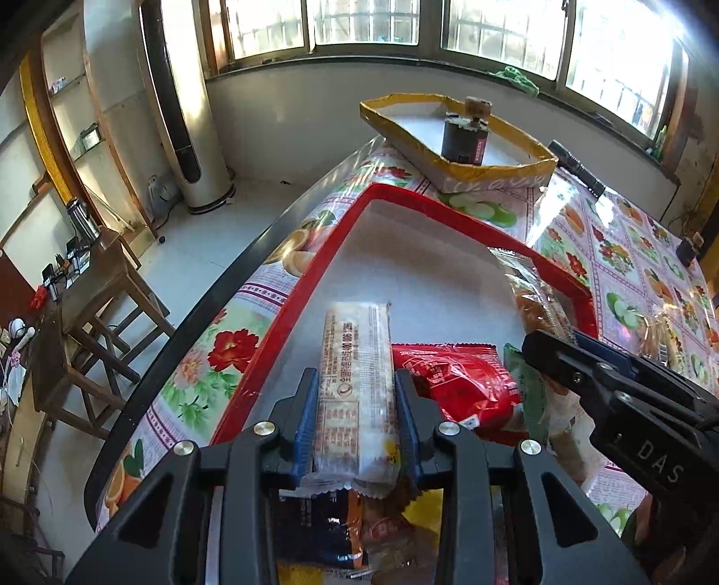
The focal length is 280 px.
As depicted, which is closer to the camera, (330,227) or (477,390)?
(477,390)

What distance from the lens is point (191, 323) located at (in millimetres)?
218

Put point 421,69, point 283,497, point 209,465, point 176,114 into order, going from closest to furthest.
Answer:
point 209,465 < point 283,497 < point 421,69 < point 176,114

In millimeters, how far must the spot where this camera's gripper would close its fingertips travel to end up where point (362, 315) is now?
30

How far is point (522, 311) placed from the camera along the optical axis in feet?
0.42

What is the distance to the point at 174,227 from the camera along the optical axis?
154.0cm

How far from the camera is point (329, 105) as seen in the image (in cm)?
114.7

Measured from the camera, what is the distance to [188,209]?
1.59 m

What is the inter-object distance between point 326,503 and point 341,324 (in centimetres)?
8.4

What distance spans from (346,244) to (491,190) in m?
0.20

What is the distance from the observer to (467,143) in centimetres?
27.5

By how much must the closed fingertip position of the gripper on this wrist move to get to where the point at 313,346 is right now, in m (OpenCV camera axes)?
(-0.023, -0.012, 0.016)

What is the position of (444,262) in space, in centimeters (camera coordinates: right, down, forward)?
(6.2, -2.9, 18.6)

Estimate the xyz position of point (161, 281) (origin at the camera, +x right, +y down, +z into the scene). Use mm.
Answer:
(-1088, -126, 1266)

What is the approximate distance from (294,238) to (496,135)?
0.36 meters

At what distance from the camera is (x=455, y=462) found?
0.210 ft

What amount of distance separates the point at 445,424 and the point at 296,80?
5.246 feet

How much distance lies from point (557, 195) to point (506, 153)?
9.7cm

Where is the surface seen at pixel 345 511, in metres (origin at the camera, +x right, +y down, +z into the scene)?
(-0.005, 0.085, 0.090)

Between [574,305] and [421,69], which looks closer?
[574,305]

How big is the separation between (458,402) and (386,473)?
0.132 feet

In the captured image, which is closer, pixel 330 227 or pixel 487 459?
pixel 487 459

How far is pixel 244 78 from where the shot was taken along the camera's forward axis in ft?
3.66

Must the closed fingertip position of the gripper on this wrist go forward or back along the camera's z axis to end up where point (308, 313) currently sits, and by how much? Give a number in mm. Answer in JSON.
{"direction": "forward", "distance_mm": 22}

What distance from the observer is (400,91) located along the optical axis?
969mm

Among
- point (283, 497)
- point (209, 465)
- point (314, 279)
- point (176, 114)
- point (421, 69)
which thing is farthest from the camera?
point (176, 114)

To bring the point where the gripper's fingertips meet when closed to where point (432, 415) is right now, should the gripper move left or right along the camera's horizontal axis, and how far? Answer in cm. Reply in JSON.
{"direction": "right", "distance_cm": 2.6}
